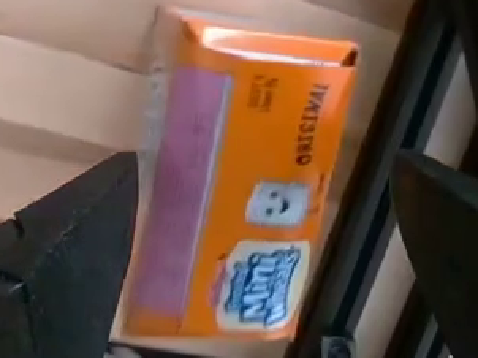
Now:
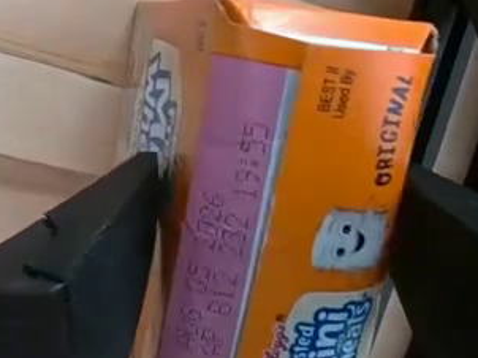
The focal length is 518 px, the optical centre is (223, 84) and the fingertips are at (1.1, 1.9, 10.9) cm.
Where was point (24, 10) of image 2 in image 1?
[63, 9]
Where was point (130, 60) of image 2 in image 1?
[149, 52]
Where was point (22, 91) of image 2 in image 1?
[59, 77]
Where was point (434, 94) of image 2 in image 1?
[425, 89]
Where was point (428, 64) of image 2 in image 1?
[350, 73]
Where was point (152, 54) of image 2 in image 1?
[157, 52]
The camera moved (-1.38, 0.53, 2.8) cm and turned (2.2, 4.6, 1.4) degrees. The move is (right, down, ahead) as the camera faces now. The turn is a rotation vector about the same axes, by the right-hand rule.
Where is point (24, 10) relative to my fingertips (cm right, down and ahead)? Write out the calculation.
Match in image 1: (63, 9)
Lens distortion: small
Without the rotation = (63, 9) rotated by (-2.2, -4.6, -1.4) degrees = (15, 32)
Parallax in y = 32 − 10 = 22 px
Pixels from centre = 32 − 84 = -52 px
Depth = (focal length × move down − pixels from centre × move ahead) / parallax = (518 × 0.53 − (-52) × 2.8) / 22 = (274.54 − (-145.6)) / 22 = 420.14 / 22 = 19.1 cm
Right of the camera = (x − centre x) × depth / focal length = (24 − 223) × 19.1 / 518 = -7.3 cm
Down from the camera = (y − centre y) × depth / focal length = (10 − 84) × 19.1 / 518 = -2.7 cm
Offset = (right, down, depth) − fingertips = (-7.3, -2.7, 19.1) − (1.1, 1.9, 10.9) = (-8.4, -4.6, 8.2) cm
Is that point where the fingertips would close? no
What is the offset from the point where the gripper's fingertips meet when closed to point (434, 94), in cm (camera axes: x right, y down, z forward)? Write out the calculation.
Match in image 1: (425, 89)
Lens distortion: small
Without the rotation = (425, 89) rotated by (-2.2, -4.6, -1.4) degrees = (379, 104)
Parallax in x = 379 − 434 = -55 px
Pixels from centre = 379 − 223 = 156 px
Depth = (focal length × move right − pixels from centre × move ahead) / parallax = (518 × (-1.38) − 156 × 2.8) / (-55) = (-714.84 − 436.8) / (-55) = -1151.64 / (-55) = 20.9 cm
Right of the camera = (x − centre x) × depth / focal length = (434 − 223) × 20.9 / 518 = 8.5 cm
Down from the camera = (y − centre y) × depth / focal length = (94 − 84) × 20.9 / 518 = 0.4 cm
Offset = (right, down, depth) − fingertips = (8.5, 0.4, 20.9) − (1.1, 1.9, 10.9) = (7.4, -1.5, 10.0) cm
Is that point where the fingertips would close? no
